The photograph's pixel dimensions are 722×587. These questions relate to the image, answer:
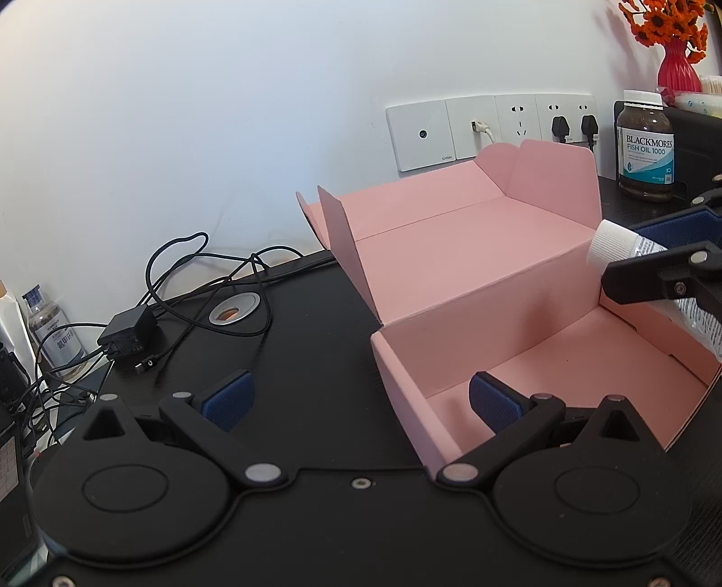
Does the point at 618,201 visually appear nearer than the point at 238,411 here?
No

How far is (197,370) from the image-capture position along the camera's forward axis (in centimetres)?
25.9

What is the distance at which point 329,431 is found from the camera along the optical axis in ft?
0.596

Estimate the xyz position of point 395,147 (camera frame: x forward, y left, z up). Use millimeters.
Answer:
(410, -45, 191)

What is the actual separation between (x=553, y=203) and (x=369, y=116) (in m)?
0.269

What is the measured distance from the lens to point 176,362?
27.4cm

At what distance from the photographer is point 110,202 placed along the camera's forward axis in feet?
1.124

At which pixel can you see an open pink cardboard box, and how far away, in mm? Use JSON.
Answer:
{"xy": [473, 271], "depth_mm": 177}

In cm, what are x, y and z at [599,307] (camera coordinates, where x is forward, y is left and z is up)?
(20.2, -17.4, -1.0)

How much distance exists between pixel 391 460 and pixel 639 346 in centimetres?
17.2

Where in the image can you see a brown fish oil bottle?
(645, 149)

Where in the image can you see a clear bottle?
[63, 345]

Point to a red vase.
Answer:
(677, 67)

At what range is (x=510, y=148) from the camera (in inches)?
9.92

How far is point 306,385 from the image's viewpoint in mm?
219

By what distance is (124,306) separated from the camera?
1.312 ft

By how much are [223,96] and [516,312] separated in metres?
0.391

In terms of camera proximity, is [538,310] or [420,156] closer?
[538,310]

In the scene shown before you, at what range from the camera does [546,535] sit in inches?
1.51

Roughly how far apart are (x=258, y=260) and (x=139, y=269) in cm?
17.6

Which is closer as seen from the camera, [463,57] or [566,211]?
[566,211]
